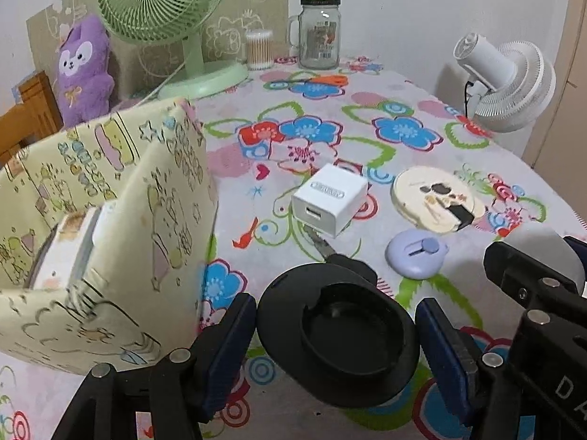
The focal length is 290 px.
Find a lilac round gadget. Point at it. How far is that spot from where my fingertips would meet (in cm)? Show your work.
Where the fingertips would meet: at (333, 299), depth ≈ 13.1 cm
Lilac round gadget: at (417, 255), depth ≈ 18.8 cm
Ahead = object depth - fingertip depth = 18.8 - 13.1 = 5.7 cm
Right of the fingertips ≈ 5.6 cm
Down from the fingertips ≈ -1.4 cm
Distance = √(ahead² + right² + down²) = √(5.7² + 5.6² + (-1.4)²) = 8.1 cm
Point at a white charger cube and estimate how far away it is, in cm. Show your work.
Location: (330, 198)
Edges: (308, 225), (350, 171)
Size in pixels = √((350 - 308)² + (225 - 171)²) = 68 px
Actual size ≈ 5.2 cm
Depth = focal length · actual size / size in pixels = 290 · 5.2 / 68 = 22.2 cm
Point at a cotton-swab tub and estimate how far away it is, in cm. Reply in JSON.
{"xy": [259, 48], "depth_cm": 47.1}
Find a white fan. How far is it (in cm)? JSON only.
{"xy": [506, 86], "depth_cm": 58.9}
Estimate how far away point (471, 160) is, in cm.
28.9
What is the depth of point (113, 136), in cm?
16.0
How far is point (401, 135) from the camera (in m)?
0.318
